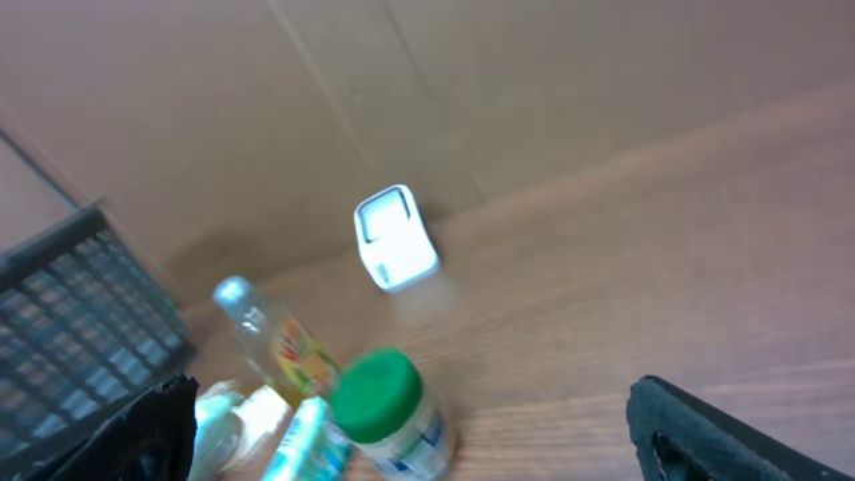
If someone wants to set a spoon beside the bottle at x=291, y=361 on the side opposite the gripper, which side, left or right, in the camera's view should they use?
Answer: Left
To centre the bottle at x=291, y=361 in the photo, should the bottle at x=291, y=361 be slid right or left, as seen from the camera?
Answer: Right
